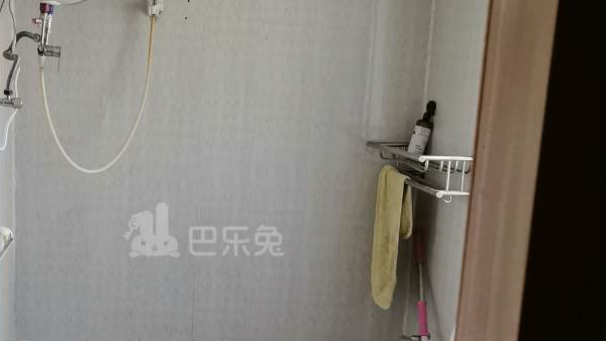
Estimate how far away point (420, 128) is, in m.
2.821
